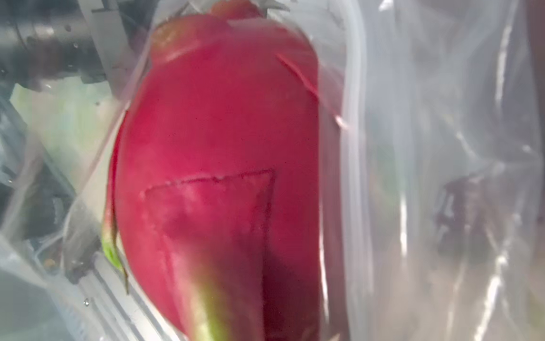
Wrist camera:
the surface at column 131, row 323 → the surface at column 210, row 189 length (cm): 36.9
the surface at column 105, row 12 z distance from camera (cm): 17.5
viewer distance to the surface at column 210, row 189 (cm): 6.7
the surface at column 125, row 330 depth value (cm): 36.1
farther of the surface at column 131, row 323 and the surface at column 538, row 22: surface at column 131, row 323
